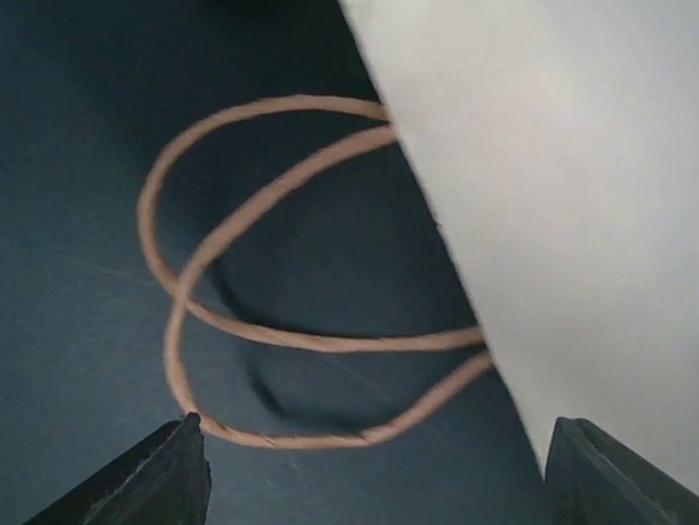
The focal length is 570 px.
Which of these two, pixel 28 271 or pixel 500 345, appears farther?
pixel 28 271

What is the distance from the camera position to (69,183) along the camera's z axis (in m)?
0.214

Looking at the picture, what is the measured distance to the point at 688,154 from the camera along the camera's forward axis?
0.515ft

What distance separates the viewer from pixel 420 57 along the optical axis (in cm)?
17.4

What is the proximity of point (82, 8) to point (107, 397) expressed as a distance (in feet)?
0.488

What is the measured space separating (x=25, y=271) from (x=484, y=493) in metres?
0.180

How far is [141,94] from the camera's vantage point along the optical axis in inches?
8.38

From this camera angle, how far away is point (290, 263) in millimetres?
197

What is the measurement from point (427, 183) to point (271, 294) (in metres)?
0.065

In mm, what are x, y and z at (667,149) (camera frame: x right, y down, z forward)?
(90, -32, 158)

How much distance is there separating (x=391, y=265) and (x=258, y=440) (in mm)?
70

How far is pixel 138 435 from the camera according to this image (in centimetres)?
19.9

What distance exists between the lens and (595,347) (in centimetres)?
16.0

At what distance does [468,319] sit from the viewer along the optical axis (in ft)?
0.606

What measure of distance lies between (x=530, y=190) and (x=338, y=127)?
0.231 feet

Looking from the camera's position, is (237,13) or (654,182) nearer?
(654,182)

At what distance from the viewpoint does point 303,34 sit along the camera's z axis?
20.5 centimetres

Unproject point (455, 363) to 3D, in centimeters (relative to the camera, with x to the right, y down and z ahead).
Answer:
(3.4, 3.2, 18.4)

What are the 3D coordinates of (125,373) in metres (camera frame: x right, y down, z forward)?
(-0.079, 0.039, 0.202)

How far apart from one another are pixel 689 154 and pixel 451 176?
0.067 metres

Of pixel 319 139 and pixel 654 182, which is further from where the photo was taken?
pixel 319 139
